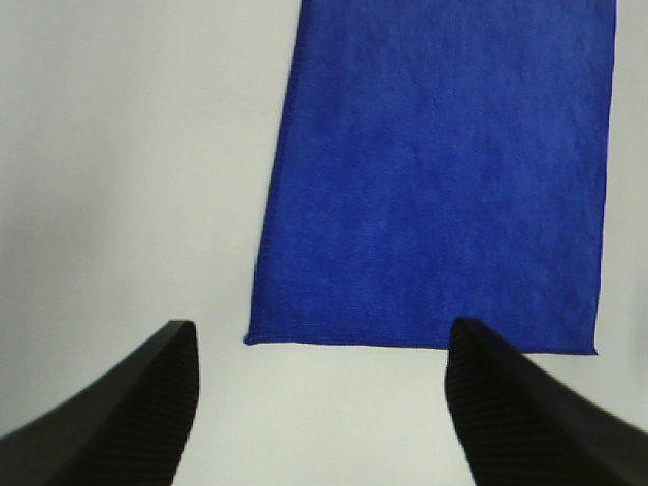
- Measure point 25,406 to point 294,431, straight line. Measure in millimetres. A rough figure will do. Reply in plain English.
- Point 25,406 and point 294,431 are 128 mm apart.
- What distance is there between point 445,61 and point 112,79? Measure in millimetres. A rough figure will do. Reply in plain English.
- In the real scene, point 445,61 and point 112,79 are separated by 210 mm, point to point.
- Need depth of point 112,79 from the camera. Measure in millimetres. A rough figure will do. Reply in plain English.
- Point 112,79 is at a depth of 218 mm.
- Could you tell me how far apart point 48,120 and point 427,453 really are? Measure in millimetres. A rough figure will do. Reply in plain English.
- The 3D distance between point 48,120 and point 427,453 comes to 284 mm.
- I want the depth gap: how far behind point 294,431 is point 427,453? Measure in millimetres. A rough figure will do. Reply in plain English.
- The additional distance from the camera to point 427,453, beyond point 294,431, is 59 mm.
